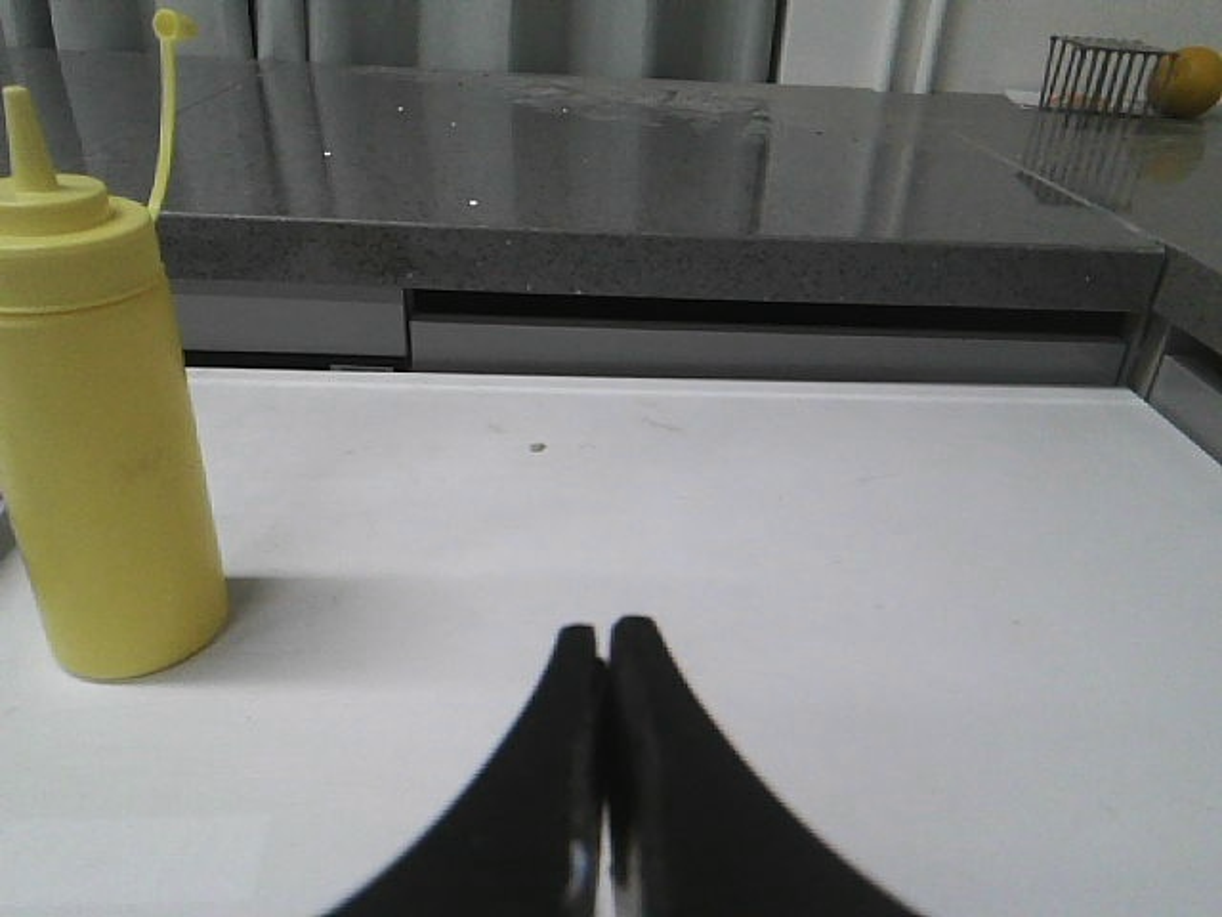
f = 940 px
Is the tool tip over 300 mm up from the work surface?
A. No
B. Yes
A. No
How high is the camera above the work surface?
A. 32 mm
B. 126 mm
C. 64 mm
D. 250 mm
D. 250 mm
